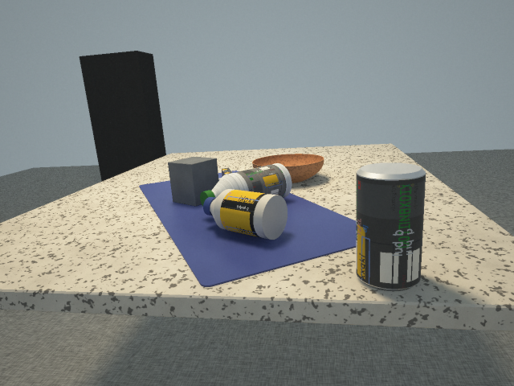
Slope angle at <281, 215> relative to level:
90 degrees
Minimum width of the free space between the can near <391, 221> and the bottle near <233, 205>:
13.6 centimetres
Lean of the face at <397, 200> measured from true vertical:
0 degrees
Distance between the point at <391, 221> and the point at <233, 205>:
23.9 centimetres
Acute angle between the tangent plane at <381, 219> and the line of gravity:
0 degrees
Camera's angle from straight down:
75 degrees
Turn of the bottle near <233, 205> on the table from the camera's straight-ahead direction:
52 degrees
